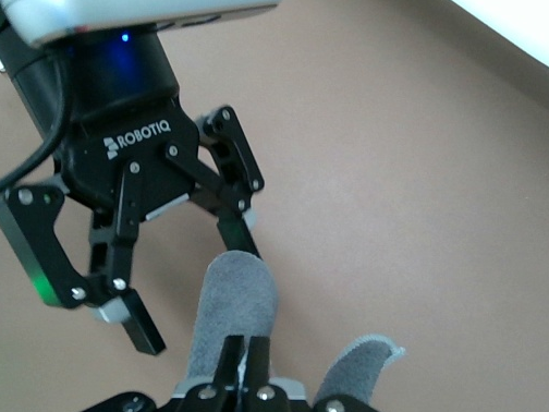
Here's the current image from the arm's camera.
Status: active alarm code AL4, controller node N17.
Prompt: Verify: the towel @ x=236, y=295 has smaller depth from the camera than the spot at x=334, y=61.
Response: Yes

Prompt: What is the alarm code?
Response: The alarm code is AL4.

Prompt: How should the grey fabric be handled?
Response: Pinch it firmly between the fingertips, since it is soft and can fold or slip.

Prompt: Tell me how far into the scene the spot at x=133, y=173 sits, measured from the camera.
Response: Roughly 21.8 centimetres

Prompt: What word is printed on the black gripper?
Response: The word ROBOTIQ is printed on it in white letters.

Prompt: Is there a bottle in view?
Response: No, there is no bottle in view.

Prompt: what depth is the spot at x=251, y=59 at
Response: Roughly 67.9 centimetres

